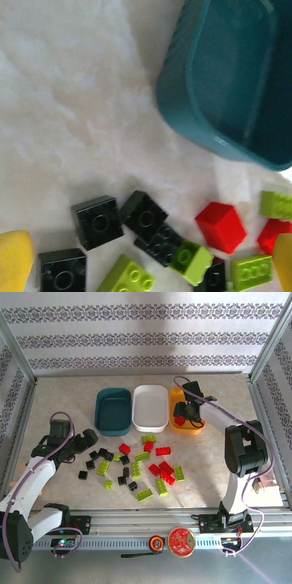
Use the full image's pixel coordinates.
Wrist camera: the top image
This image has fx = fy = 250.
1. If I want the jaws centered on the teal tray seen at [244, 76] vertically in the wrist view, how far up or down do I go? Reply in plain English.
Looking through the wrist camera, the vertical separation between the gripper's forward line and the teal tray seen at [244, 76] is 25 mm up.
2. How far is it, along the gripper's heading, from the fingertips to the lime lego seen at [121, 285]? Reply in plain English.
Projected onto the approach axis, the distance from the fingertips to the lime lego seen at [121, 285] comes to 62 mm.
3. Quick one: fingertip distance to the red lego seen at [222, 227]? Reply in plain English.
Distance from the claw tips to the red lego seen at [222, 227] is estimated at 165 mm.
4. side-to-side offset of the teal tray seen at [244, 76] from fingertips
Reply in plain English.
Centering the tool tip on the teal tray seen at [244, 76] calls for a sideways translation of 110 mm right.
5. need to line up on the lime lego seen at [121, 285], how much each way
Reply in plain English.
Lining up the fingers on the lime lego seen at [121, 285] means moving them 25 mm left and 109 mm down.
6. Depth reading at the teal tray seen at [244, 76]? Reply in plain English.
From the lens, the teal tray seen at [244, 76] is about 301 mm away.
